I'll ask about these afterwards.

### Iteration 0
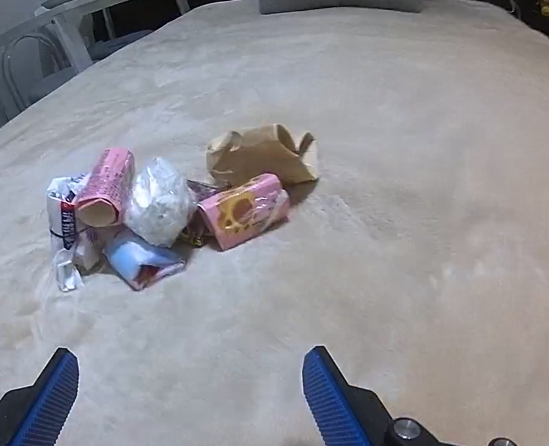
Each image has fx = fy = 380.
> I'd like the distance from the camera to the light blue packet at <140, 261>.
24.5 centimeters.

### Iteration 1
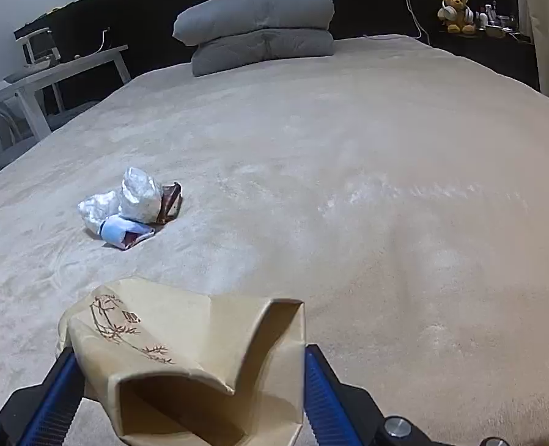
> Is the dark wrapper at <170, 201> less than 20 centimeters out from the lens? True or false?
False.
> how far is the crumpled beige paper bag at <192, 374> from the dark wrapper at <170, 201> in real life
35.7 centimeters.
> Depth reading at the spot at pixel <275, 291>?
28.2 centimeters.

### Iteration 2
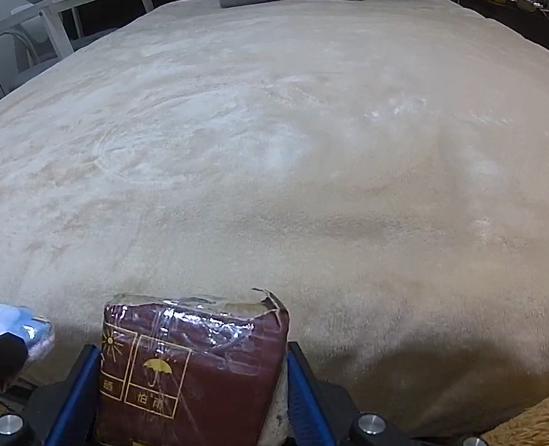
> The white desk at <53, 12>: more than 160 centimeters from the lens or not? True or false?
False.
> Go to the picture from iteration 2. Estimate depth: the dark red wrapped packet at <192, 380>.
9.5 centimeters.
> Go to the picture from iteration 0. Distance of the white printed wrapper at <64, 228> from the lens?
24.0 centimeters.
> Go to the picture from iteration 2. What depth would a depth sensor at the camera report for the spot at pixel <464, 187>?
28.1 centimeters.
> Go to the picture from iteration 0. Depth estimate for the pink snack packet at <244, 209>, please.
27.3 centimeters.
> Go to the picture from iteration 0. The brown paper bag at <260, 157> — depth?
30.2 centimeters.
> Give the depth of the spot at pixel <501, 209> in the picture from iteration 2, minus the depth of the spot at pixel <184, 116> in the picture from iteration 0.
-19.9 centimeters.
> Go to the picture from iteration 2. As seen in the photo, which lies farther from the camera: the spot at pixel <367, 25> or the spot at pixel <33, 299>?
The spot at pixel <367, 25>.
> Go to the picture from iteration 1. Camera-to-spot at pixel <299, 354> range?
11.3 centimeters.
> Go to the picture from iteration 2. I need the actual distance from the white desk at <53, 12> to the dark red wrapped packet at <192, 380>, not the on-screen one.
140.3 centimeters.
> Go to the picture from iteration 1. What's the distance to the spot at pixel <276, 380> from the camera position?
10.9 centimeters.
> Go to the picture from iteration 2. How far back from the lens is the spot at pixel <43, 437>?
6.0 centimeters.
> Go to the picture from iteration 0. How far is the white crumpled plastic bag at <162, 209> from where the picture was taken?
25.0 centimeters.
